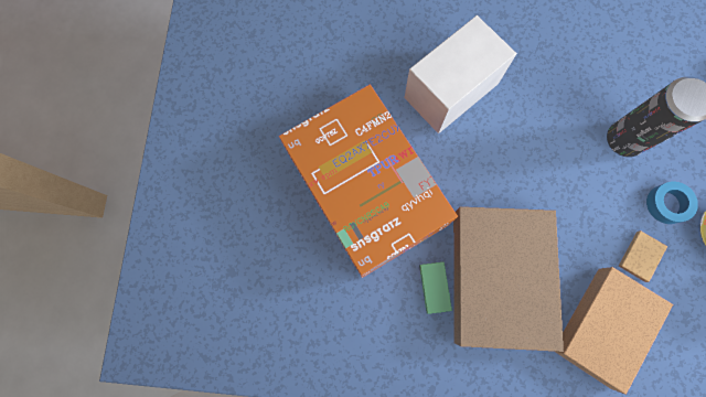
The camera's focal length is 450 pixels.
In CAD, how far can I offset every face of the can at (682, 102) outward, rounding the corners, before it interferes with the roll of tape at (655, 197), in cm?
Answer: 4.8
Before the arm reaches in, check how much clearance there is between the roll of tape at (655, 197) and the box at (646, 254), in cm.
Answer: 2.8
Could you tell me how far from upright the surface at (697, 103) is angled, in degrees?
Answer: 90
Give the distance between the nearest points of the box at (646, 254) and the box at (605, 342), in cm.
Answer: 1.7
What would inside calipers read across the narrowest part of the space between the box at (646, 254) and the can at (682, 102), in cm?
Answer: 10.1
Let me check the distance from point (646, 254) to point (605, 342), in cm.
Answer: 13.4
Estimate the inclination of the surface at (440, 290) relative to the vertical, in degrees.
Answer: 90
